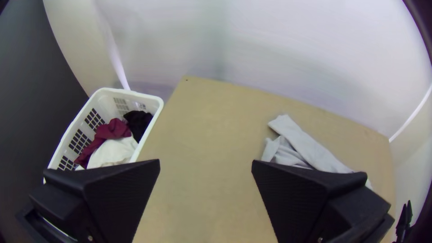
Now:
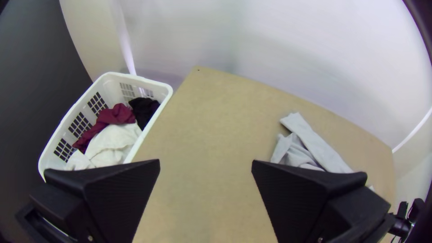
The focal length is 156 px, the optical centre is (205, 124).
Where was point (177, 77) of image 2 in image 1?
[168, 86]
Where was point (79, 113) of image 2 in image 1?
[78, 130]
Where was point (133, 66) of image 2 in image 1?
[125, 79]
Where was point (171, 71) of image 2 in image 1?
[162, 81]
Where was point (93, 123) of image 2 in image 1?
[92, 139]
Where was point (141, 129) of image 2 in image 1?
[137, 141]
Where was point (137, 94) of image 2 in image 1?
[130, 107]
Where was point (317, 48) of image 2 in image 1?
[302, 48]
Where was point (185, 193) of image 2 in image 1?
[181, 200]
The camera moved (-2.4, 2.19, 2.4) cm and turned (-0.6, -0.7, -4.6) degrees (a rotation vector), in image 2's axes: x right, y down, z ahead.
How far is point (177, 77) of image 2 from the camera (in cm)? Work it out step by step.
In image 1: (168, 86)
Lens distortion: small
Without the rotation = (168, 86) rotated by (0.6, 0.7, 4.6) degrees = (173, 82)
Disparity in y = 82 - 77 = 5 px, too small to triangulate
Depth ≈ 75.9 cm
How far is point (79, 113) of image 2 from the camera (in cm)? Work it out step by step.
In image 1: (78, 130)
Lens distortion: too large to triangulate
Depth ≈ 51.4 cm
